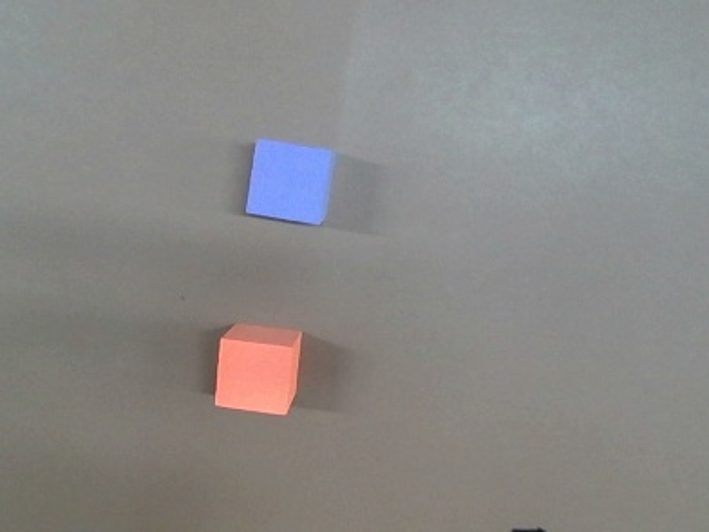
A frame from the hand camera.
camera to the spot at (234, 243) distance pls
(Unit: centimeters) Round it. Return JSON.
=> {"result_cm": 64}
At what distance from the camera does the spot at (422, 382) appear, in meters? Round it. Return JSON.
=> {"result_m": 0.64}
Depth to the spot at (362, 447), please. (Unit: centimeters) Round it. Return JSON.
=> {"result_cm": 66}
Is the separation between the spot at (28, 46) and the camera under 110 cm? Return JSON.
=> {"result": true}
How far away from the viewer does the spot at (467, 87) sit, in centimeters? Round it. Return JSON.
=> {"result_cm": 60}
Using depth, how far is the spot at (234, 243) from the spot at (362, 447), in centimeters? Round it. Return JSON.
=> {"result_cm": 23}
